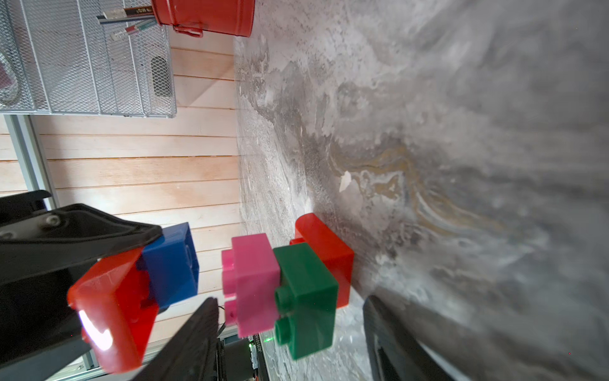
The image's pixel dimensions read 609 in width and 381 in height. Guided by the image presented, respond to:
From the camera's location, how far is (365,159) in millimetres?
93

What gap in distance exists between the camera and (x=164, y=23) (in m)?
0.257

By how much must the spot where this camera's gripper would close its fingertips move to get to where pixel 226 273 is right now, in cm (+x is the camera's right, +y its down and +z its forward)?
(-2.9, -1.6, -0.3)

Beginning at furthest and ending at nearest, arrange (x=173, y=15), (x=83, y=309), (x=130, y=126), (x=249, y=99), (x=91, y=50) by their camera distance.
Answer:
(x=130, y=126), (x=91, y=50), (x=249, y=99), (x=173, y=15), (x=83, y=309)

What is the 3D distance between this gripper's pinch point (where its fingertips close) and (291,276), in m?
0.020

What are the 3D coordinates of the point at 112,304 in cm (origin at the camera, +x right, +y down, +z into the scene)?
(-6.6, 4.0, 7.8)

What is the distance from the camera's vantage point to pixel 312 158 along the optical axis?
0.465ft

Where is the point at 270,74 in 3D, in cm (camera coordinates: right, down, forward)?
(-2.3, -10.7, 21.7)

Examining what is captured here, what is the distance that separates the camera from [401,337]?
0.068 metres

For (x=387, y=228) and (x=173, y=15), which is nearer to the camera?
(x=387, y=228)

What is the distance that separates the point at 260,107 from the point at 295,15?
128 mm

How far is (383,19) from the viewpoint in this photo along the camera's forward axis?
0.254ft

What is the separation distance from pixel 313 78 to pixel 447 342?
0.430 ft

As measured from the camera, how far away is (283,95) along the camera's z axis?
187 mm

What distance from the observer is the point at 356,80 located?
9.4 centimetres

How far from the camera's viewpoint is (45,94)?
363 millimetres

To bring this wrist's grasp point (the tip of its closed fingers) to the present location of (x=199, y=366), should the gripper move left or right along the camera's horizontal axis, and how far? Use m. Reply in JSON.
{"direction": "left", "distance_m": 0.035}

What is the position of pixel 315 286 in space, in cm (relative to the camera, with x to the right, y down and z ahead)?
(0.9, 3.5, 8.1)

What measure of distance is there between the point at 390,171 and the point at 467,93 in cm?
3.1

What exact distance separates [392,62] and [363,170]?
40mm

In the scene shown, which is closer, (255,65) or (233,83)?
(255,65)

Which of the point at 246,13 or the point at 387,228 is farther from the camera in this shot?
the point at 246,13

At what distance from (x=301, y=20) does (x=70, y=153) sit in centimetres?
59.7

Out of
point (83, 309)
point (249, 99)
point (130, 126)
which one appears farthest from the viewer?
point (130, 126)

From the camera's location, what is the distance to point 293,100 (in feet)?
0.547

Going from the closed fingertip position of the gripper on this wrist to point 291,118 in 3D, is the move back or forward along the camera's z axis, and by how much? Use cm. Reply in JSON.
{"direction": "forward", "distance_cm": 7.8}

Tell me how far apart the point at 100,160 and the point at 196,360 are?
0.595 metres
